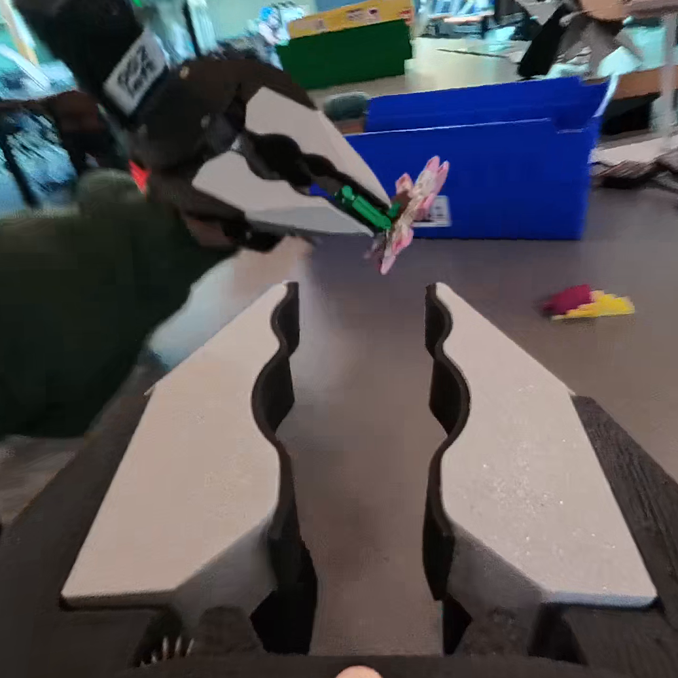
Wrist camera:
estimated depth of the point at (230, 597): 69 millimeters
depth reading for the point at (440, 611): 193 millimeters
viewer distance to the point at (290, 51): 1117 millimeters
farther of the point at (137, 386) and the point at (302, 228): The point at (137, 386)
